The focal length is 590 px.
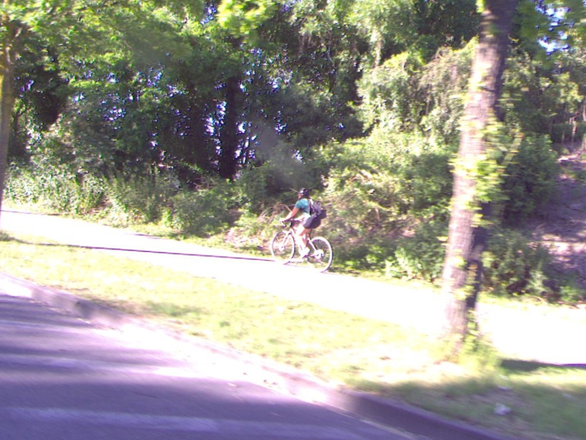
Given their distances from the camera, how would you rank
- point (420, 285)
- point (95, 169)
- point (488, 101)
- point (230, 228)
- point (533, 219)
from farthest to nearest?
point (95, 169)
point (230, 228)
point (533, 219)
point (420, 285)
point (488, 101)

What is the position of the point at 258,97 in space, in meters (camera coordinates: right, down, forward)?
(-1.16, -4.22, 21.83)

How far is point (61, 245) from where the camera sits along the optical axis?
42.9 ft

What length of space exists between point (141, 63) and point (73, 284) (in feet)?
45.8

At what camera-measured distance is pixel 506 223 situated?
46.4 feet

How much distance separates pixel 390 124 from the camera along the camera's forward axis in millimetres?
19424

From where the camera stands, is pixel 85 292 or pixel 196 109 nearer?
pixel 85 292

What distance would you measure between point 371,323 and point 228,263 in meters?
5.19

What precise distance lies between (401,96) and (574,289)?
8.77 meters

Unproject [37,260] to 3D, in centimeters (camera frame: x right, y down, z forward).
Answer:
(-408, 65, 1064)

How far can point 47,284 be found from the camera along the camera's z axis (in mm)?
8440

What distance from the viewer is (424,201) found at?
13897 mm

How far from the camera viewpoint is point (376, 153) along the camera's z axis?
59.2 ft

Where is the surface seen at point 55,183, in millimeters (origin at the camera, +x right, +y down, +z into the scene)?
(-7699, -1152, 21519)

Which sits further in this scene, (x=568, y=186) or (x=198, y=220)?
(x=198, y=220)

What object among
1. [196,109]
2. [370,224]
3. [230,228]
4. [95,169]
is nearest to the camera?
[370,224]

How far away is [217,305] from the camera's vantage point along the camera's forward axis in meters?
8.41

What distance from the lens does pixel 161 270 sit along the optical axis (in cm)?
1098

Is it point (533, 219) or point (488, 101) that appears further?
point (533, 219)

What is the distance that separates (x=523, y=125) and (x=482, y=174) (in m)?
12.6

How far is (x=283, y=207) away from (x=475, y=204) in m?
11.5

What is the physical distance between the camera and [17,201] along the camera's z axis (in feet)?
74.0

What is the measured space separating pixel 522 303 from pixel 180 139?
55.2 ft
